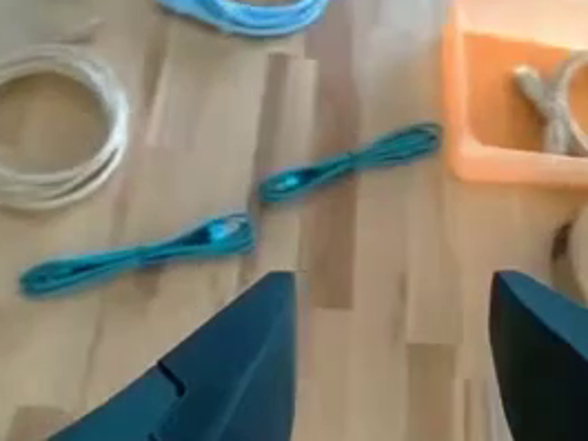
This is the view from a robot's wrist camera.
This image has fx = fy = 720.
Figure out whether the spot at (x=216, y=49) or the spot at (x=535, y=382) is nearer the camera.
spot at (x=535, y=382)
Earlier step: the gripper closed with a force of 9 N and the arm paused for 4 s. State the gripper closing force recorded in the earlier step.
9 N
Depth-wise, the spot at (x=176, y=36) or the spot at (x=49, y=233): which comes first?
spot at (x=49, y=233)
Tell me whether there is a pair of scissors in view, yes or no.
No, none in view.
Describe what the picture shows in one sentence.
A gripper's dark fingers are over a wooden surface with two bundled teal cables, a coiled whitish cable, part of a light blue coil, and an orange tray holding a grey cable.
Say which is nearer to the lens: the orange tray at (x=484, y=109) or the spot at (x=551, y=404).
spot at (x=551, y=404)
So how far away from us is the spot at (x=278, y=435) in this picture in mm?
91
